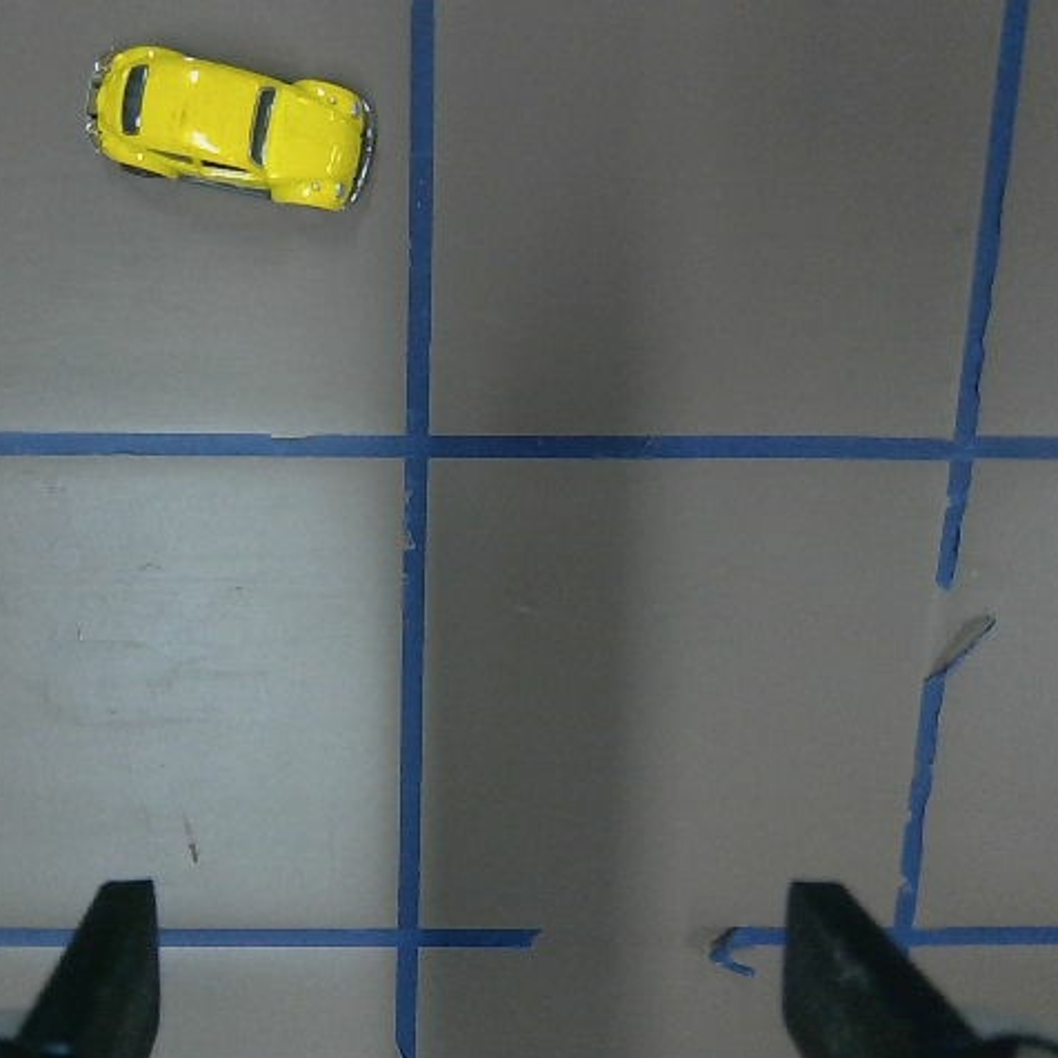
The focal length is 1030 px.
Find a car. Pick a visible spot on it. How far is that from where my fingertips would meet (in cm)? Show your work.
Where the fingertips would meet: at (463, 906), depth ≈ 16.0 cm
Car: at (183, 116), depth ≈ 40.2 cm
Ahead = object depth − fingertip depth = 40.2 − 16.0 = 24.2 cm
Right of the fingertips ≈ -9.2 cm
Down from the fingertips ≈ -22.1 cm
Distance = √(ahead² + right² + down²) = √(24.2² + (-9.2)² + (-22.1)²) = 34.0 cm
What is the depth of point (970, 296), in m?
0.441
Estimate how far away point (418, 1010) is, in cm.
51.0
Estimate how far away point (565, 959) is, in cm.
50.4
